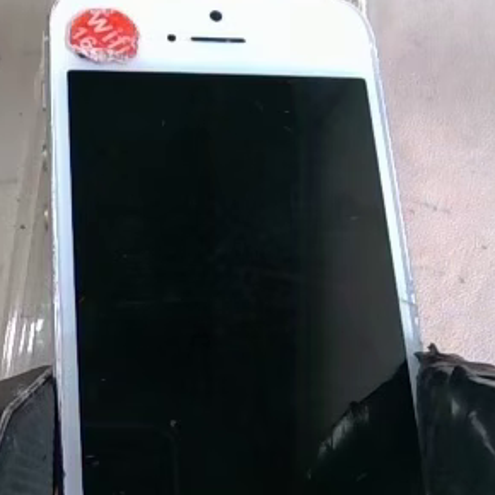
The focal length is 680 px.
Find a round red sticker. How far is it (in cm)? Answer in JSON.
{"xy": [103, 36], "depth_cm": 10.9}
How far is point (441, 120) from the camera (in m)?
0.130
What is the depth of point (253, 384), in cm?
9.9
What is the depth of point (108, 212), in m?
0.103
